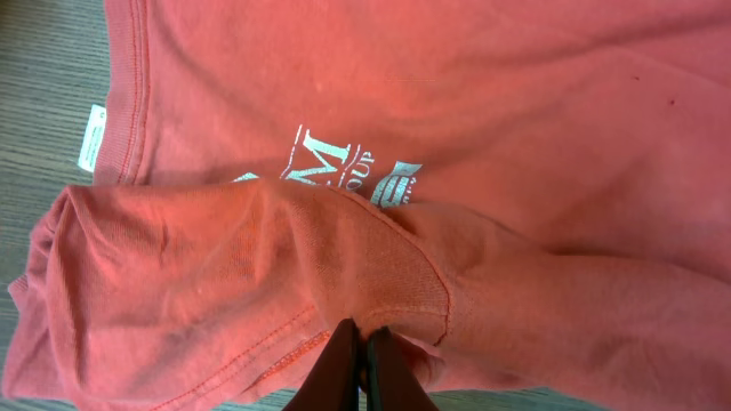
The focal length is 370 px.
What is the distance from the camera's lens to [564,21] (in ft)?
0.56

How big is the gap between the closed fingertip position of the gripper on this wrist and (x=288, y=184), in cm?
9.3

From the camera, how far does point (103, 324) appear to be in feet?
0.58

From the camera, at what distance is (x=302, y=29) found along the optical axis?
0.18m

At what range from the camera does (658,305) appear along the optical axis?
0.16m

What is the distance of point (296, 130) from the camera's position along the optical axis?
18.2cm

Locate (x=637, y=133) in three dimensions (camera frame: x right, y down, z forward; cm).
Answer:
(12.7, -3.4, 17.1)

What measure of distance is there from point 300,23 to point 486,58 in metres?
0.09

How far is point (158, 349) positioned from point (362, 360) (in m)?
0.14

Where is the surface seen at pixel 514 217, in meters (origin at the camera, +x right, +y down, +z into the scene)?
(0.070, 0.005, 0.175)

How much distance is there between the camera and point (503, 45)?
0.562 ft

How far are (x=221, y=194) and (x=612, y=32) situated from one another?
19.8 cm

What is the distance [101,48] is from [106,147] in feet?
0.17

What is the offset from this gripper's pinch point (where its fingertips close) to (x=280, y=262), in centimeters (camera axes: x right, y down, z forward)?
(-3.7, -0.9, 7.1)

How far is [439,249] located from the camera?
0.16m

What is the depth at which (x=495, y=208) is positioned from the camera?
0.17 m

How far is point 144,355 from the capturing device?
0.17 metres

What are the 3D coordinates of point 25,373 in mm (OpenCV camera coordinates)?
(-162, 80, 175)

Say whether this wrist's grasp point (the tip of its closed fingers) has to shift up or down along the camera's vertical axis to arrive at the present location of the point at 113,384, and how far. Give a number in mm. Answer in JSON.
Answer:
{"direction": "down", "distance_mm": 50}

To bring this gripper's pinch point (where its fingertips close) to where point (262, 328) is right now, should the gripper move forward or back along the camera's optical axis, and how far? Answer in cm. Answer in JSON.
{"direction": "forward", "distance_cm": 7.4}

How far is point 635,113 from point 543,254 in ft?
0.26

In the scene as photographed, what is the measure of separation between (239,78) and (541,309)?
0.18 m
